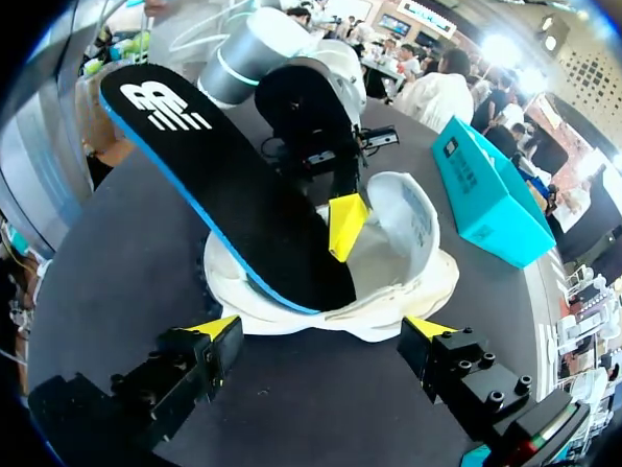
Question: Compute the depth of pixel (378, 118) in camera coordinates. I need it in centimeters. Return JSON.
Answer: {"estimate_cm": 58.1}

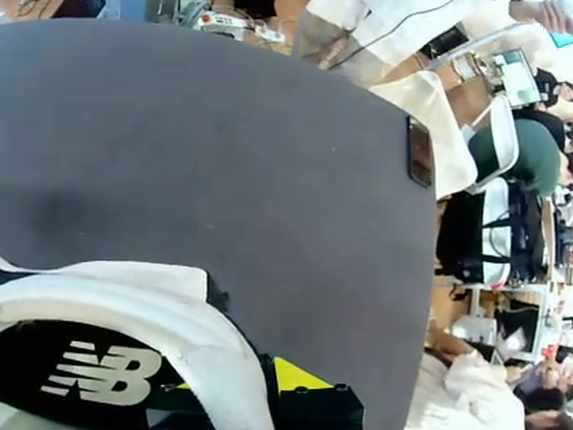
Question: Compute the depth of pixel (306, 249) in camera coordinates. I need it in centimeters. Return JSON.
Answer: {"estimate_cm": 43.4}

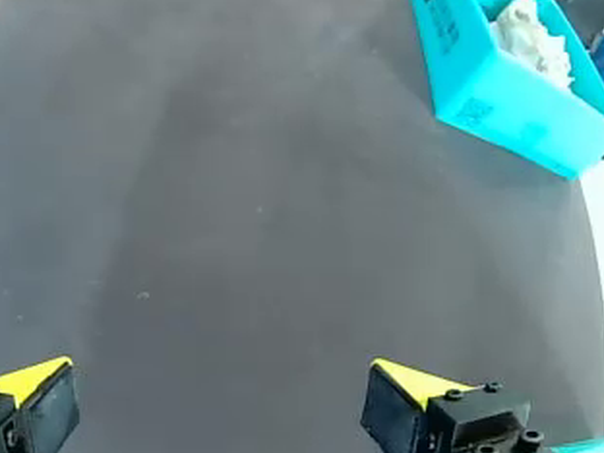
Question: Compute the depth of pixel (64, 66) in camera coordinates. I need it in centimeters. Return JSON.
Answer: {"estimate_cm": 38.3}

